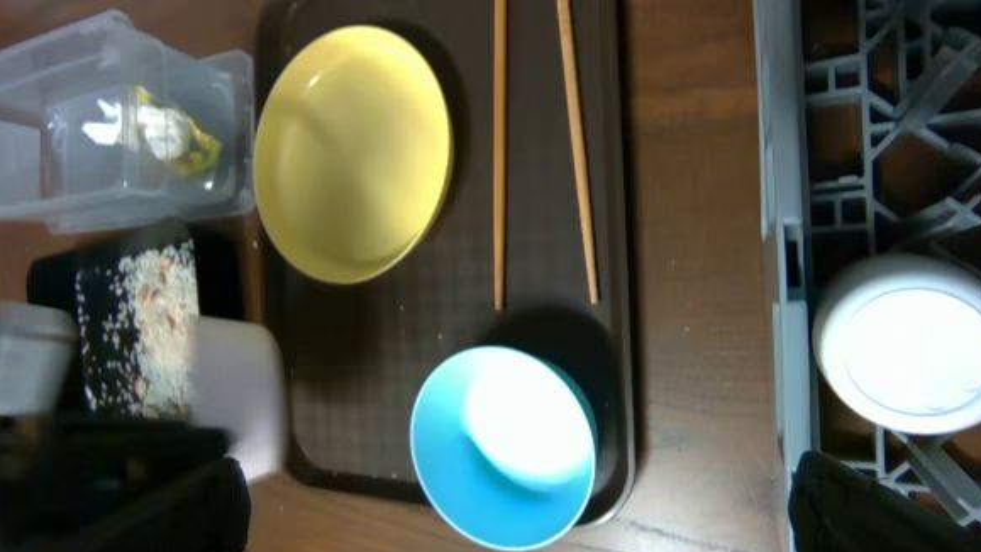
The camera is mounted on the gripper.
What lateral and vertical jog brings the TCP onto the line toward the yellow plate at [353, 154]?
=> Left: 4.7 inches, up: 0.0 inches.
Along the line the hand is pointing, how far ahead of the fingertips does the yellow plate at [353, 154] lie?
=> About 13.7 inches.
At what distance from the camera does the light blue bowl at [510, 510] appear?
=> About 13.7 inches.
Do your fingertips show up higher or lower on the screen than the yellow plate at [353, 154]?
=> Lower.
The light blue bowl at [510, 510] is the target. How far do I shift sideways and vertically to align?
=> Right: 0.0 inches, down: 7.6 inches.
